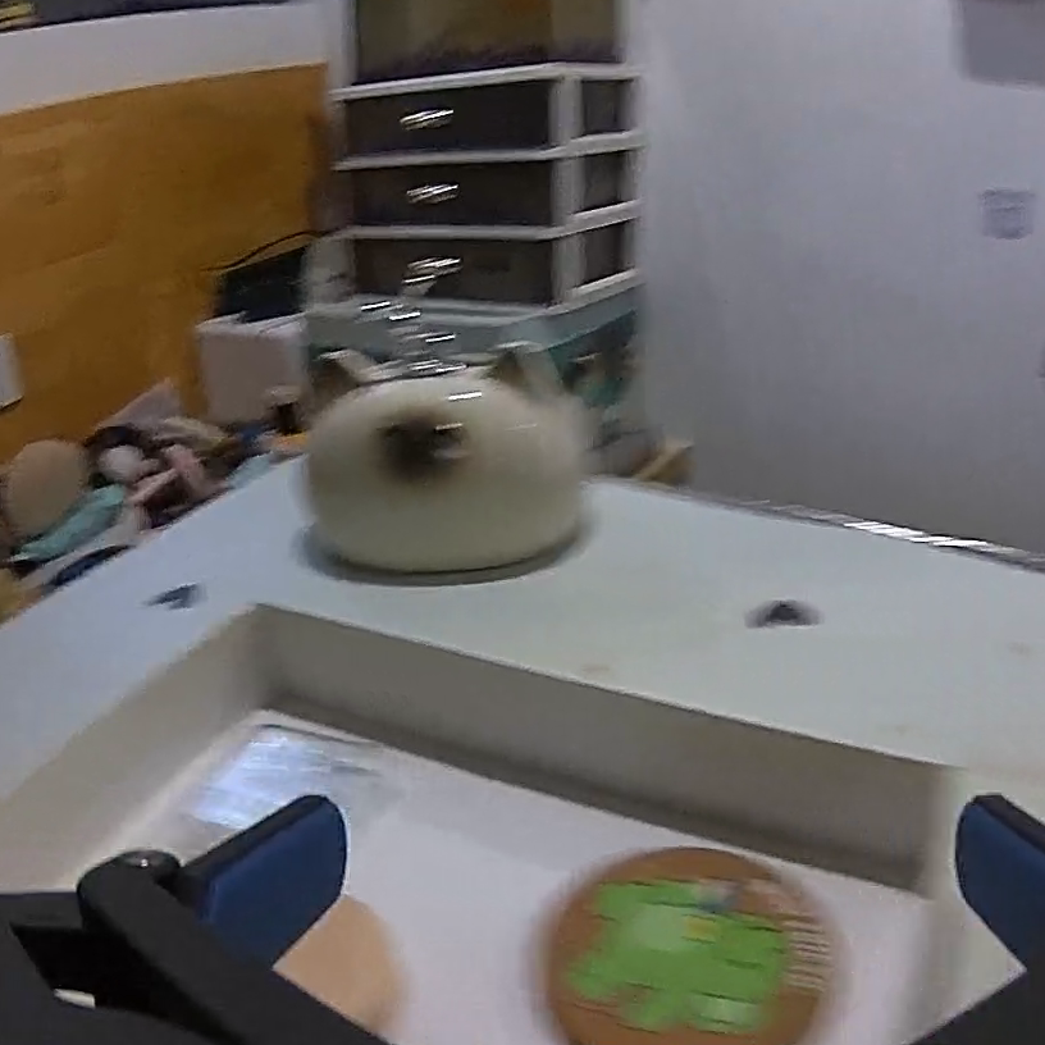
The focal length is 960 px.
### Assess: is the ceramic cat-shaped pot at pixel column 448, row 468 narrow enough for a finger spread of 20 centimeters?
Yes.

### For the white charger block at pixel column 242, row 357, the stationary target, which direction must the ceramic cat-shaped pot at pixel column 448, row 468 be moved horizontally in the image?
Left.

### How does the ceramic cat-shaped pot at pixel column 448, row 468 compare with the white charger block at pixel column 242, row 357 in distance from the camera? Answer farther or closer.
Closer.

